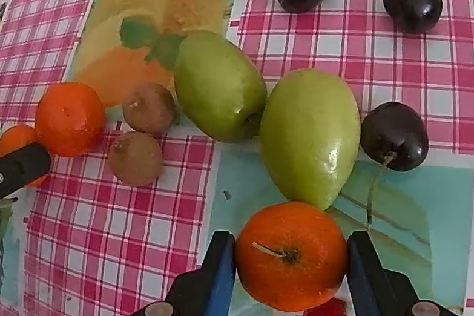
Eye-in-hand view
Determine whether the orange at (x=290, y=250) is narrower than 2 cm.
Nope

